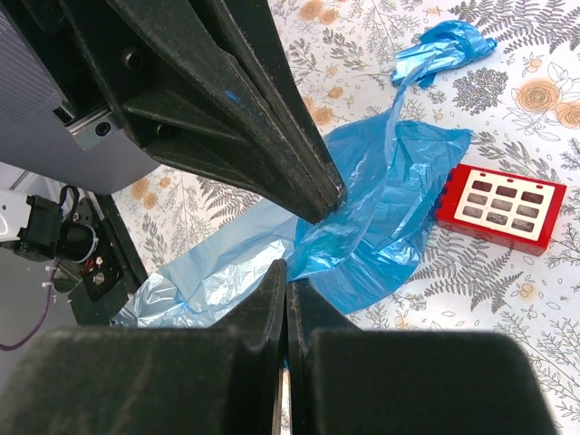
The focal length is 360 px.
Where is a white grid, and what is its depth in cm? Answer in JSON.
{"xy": [522, 186], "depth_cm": 33.5}
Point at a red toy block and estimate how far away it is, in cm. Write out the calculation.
Location: (510, 210)
Edges: (489, 240), (508, 174)
Apparent span = √((508 − 489)² + (240 − 174)²) = 69 px
Actual span ≈ 6.7 cm
Depth = focal length × actual span ÷ apparent span = 360 × 6.7 ÷ 69 = 35.0 cm
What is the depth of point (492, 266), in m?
0.35
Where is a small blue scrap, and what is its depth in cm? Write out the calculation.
Location: (454, 43)
Edges: (429, 31), (448, 69)
Apparent span = √((448 − 429)² + (69 − 31)²) = 42 px
Actual span ≈ 5.1 cm
Depth = focal length × actual span ÷ apparent span = 360 × 5.1 ÷ 42 = 43.7 cm
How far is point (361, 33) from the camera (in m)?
0.51
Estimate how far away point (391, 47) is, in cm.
48.2
